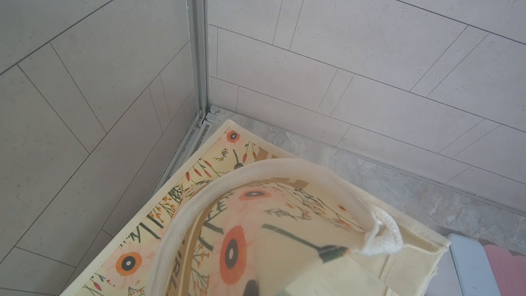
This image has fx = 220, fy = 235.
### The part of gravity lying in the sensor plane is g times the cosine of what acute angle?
47 degrees

